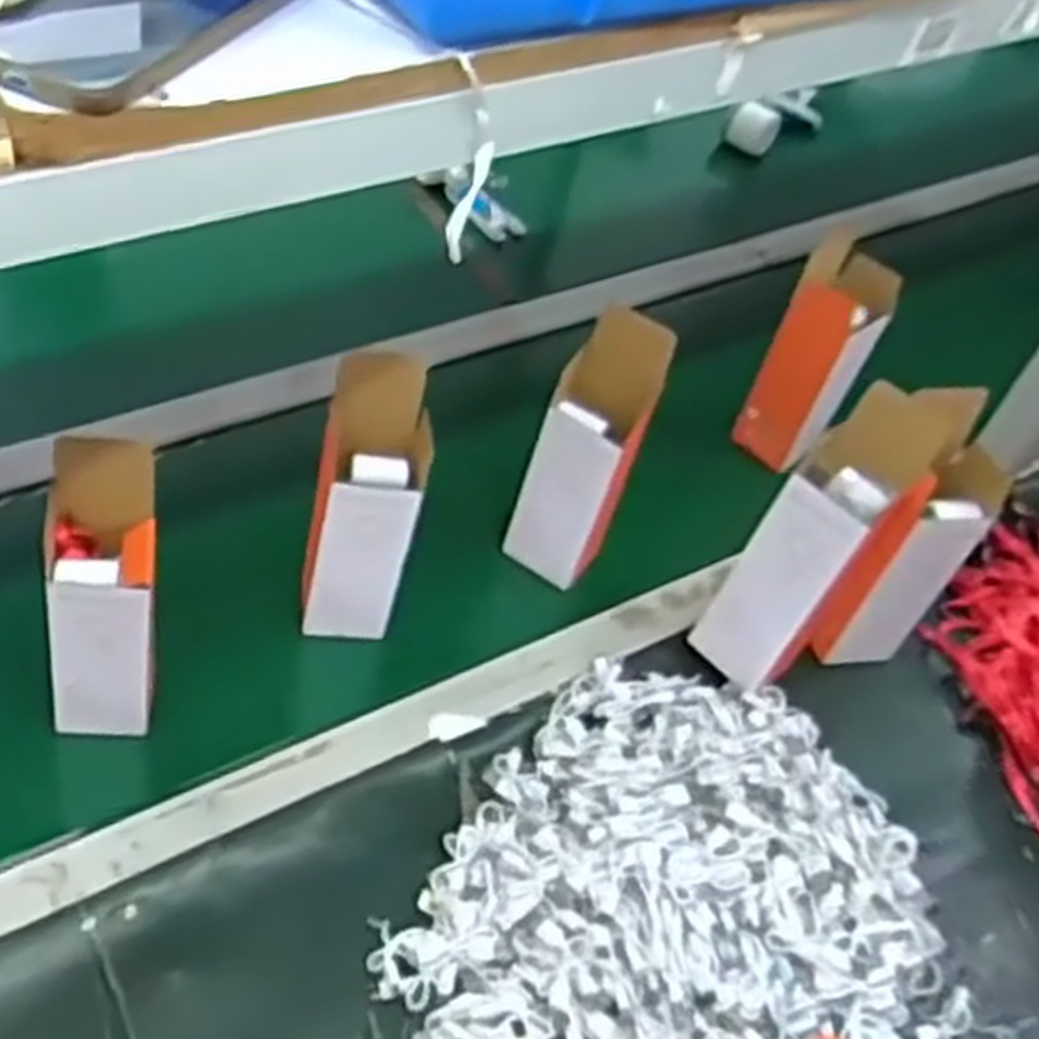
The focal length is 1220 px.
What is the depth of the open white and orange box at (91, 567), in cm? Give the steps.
Edge pixels: (99, 437), (99, 736)
True size ~ 19.8 cm
Size in pixels = 736 - 437 = 299 px
Depth = focal length * true size / size in pixels = 1220 * 19.8 / 299 = 80.8 cm
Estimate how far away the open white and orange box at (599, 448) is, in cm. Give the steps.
Edge pixels: (639, 312), (535, 575)
True size ~ 22.2 cm
Size in pixels = sqrt((639 - 535)**2 + (575 - 312)**2) = 283 px
Depth = focal length * true size / size in pixels = 1220 * 22.2 / 283 = 95.7 cm
